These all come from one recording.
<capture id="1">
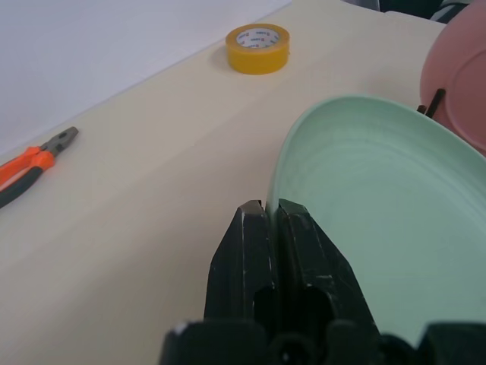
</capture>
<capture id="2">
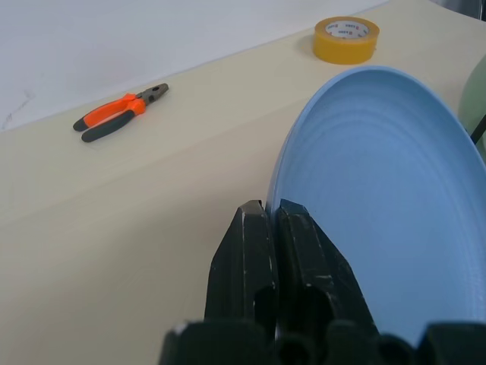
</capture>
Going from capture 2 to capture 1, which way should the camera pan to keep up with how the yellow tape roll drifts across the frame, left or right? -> Left
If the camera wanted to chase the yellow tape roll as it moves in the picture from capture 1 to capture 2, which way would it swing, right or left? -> Right
